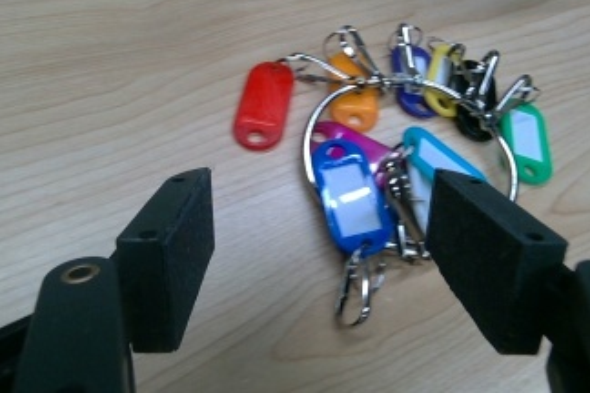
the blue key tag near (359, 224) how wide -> Edge to edge, the blue key tag near (359, 224) spans 0.021 metres.
